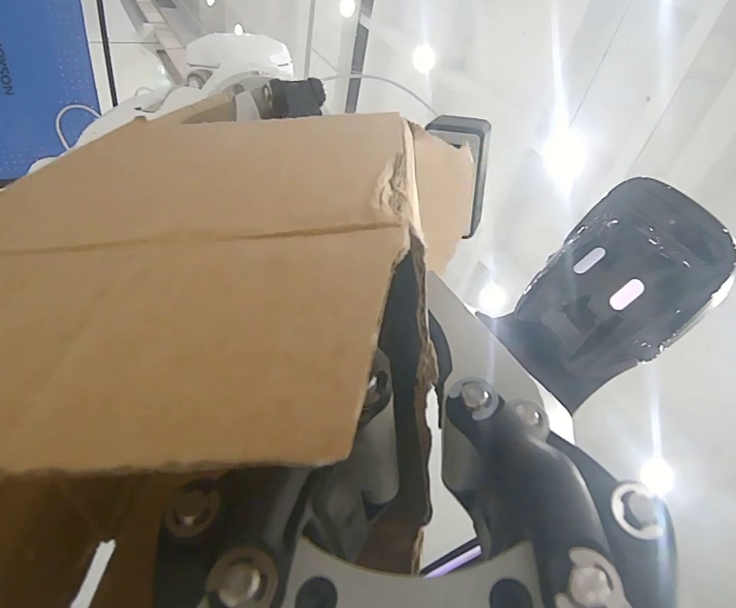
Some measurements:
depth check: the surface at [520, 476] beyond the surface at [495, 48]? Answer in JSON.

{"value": false}

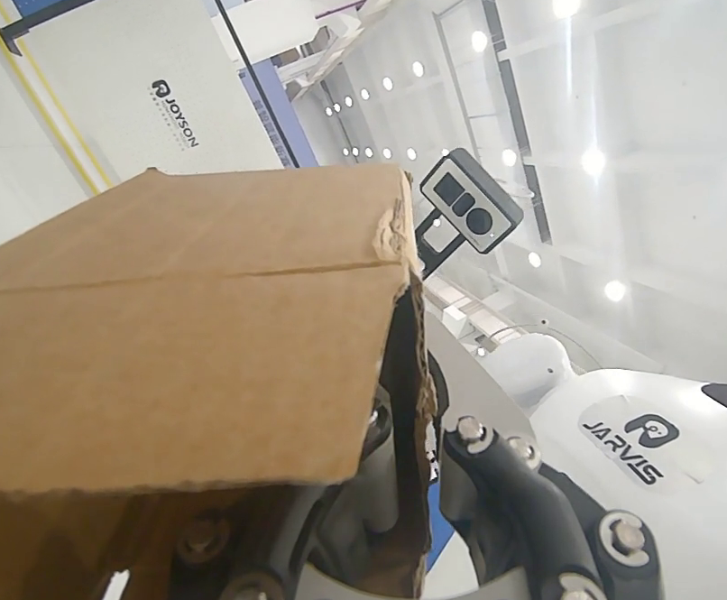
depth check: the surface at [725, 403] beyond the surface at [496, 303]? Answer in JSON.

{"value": false}

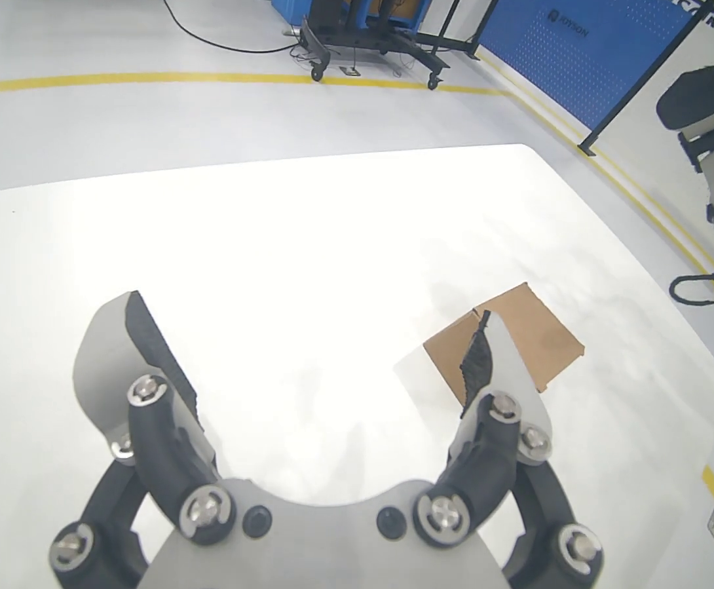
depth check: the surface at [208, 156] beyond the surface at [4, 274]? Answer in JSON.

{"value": true}

